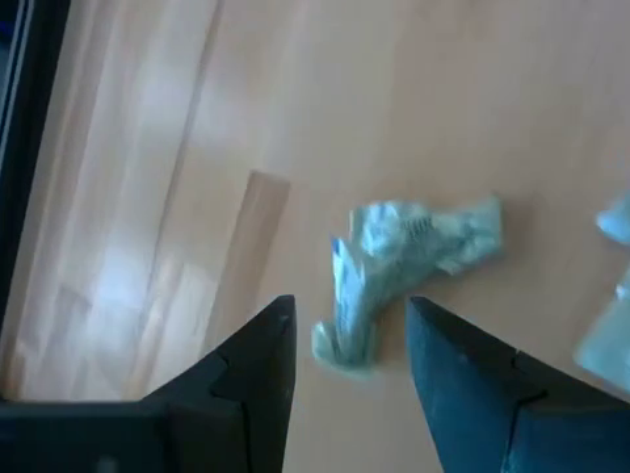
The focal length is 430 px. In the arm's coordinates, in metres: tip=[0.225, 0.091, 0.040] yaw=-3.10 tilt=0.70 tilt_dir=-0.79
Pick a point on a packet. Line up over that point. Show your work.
Packet: pixel (408, 258)
Going straight down, the gripper lands at: (406, 311)
Error right in the image ≈ 0.004 m
Error up in the image ≈ 0.018 m
Image right, in the arm's axes = (cos(yaw), sin(yaw)) = (cos(-3.10), sin(-3.10)) = (-0.999, -0.042)
Image up, in the arm's axes = (-sin(yaw), cos(yaw)) = (0.042, -0.999)
Move = error right × image right + error up × image up = 0.004 × (-0.999, -0.042) + 0.018 × (0.042, -0.999) = (-0.003, -0.018) m
Target = tip + move = (0.225, 0.091) + (-0.003, -0.018) = (0.222, 0.073) m
Length of the move = √((-0.003)² + (-0.018)²) = 0.018 m
Lined up before moving (within 0.02 m)? 0.018 < 0.02, so yes
